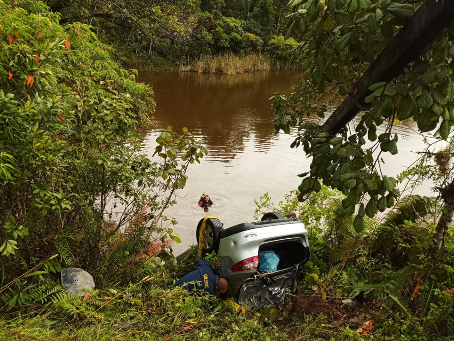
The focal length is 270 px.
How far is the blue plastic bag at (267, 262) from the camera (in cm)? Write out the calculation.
Edges: (269, 250), (269, 272)
Physical size ≈ 25.7 cm
Apparent size = 272 − 250 = 22 px
Depth = focal length × physical size ÷ apparent size = 270 × 25.7 ÷ 22 = 315.4 cm
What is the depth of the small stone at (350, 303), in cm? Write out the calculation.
Edges: (342, 300), (359, 307)
Physical size ≈ 21.7 cm
Apparent size = √((359 − 342)² + (307 − 300)²) = 18 px
Depth = focal length × physical size ÷ apparent size = 270 × 21.7 ÷ 18 = 325.5 cm
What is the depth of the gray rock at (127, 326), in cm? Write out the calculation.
Edges: (115, 326), (137, 324)
Physical size ≈ 18.5 cm
Apparent size = √((137 − 115)² + (326 − 324)²) = 22 px
Depth = focal length × physical size ÷ apparent size = 270 × 18.5 ÷ 22 = 227.0 cm
